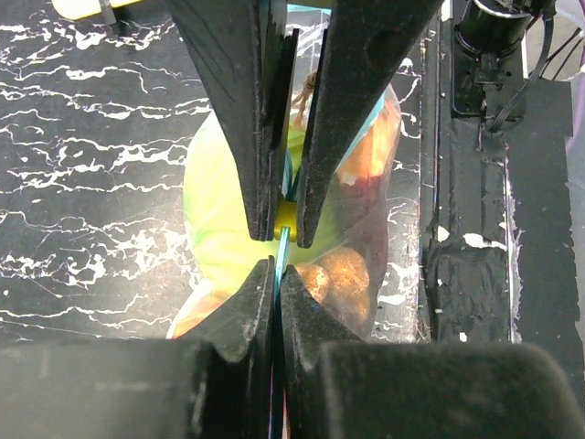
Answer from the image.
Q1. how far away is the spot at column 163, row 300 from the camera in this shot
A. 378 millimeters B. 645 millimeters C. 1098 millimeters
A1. A

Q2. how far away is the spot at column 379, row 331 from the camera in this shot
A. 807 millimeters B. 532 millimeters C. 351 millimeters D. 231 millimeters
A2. C

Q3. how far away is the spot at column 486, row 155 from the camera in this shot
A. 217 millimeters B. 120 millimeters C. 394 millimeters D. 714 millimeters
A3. C

